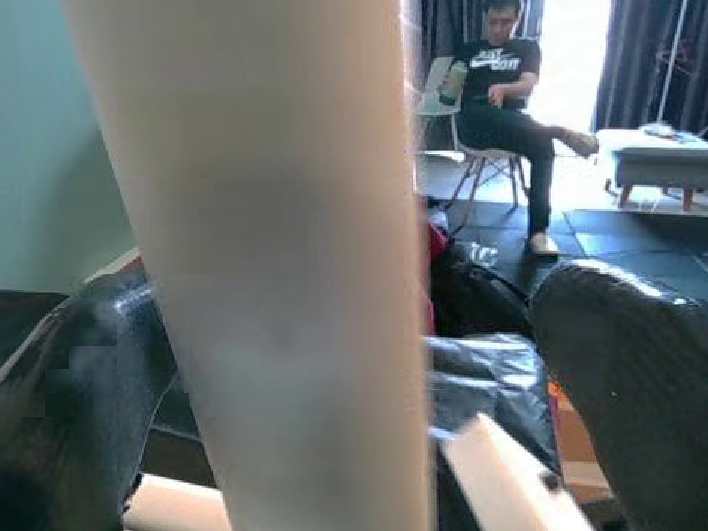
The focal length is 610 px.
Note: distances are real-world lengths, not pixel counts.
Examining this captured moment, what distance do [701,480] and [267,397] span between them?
0.160ft

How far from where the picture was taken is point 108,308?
0.240 ft

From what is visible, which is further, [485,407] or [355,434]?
[485,407]

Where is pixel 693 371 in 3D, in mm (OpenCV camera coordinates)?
(37, 12, 68)

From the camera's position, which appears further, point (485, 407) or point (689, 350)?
point (485, 407)

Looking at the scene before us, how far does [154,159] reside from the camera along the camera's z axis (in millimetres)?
62

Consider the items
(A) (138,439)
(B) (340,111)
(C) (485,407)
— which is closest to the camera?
(B) (340,111)

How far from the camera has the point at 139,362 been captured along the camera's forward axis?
78 mm

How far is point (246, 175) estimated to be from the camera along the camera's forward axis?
0.061 metres

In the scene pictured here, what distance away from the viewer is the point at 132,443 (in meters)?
0.076

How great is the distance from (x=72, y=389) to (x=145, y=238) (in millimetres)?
18

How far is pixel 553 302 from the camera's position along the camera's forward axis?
0.097m

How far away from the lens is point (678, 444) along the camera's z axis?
7.0 centimetres

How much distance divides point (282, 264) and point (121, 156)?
2.1 cm

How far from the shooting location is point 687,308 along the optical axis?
7.3 centimetres

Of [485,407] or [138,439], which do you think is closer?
[138,439]

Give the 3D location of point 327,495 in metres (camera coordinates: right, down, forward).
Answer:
(-0.004, 0.031, 0.081)

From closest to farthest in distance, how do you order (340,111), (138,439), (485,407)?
(340,111), (138,439), (485,407)

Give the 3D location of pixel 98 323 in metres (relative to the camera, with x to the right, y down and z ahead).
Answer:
(-0.031, 0.007, 0.071)

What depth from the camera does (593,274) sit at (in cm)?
8.9

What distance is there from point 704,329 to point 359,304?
3.9 cm

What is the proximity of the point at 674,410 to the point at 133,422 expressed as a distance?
65mm
